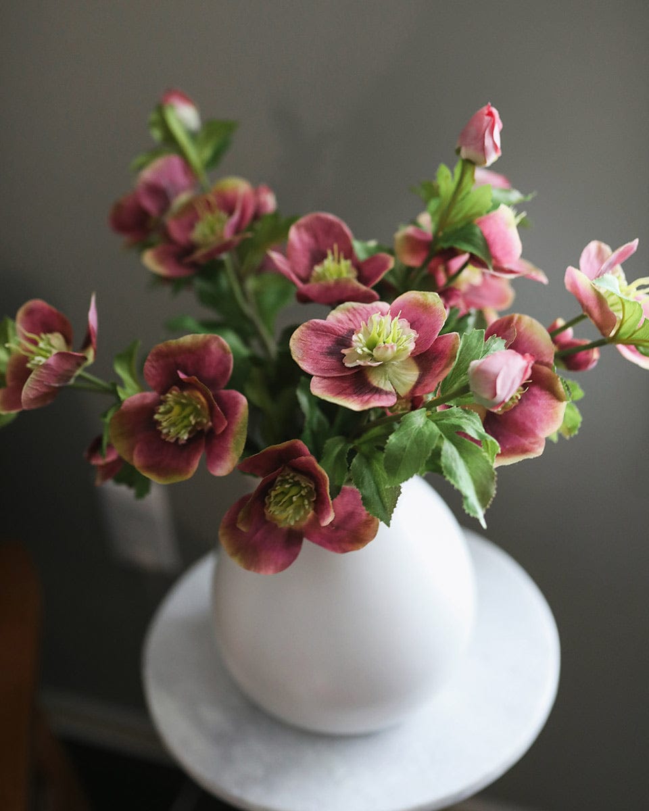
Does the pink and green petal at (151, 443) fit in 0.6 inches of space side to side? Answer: nope
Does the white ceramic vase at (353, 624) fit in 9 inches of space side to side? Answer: yep
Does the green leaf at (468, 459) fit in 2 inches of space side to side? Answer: yep
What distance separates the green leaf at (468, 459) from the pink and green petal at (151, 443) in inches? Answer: I get 6.4 inches.
